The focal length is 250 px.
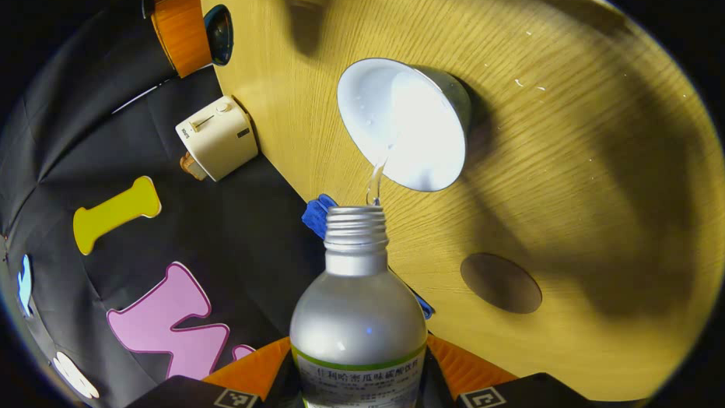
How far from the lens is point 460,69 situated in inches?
4.39

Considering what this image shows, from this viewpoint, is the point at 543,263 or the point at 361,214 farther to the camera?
the point at 543,263

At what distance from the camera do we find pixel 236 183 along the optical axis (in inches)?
21.32

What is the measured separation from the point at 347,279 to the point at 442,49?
143 millimetres

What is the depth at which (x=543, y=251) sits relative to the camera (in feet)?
0.482

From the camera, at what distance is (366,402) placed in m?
0.073

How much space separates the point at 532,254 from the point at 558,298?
2.62 inches

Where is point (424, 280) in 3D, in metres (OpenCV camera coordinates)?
(0.094, 0.130, 0.350)

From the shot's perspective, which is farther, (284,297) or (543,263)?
(284,297)

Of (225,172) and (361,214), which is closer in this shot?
(361,214)

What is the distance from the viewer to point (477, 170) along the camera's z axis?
15.7 centimetres

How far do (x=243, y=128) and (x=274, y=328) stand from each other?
1.533ft

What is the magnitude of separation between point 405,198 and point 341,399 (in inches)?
8.33

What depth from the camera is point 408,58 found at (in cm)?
13.0

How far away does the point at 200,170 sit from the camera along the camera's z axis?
488mm

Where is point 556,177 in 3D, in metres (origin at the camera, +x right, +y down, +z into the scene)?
(0.109, -0.020, 0.109)

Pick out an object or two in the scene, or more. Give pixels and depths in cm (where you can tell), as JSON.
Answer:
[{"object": "teacup", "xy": [404, 124]}, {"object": "coaster", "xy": [501, 294], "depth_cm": 22.2}]

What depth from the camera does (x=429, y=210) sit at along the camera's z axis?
0.234 metres
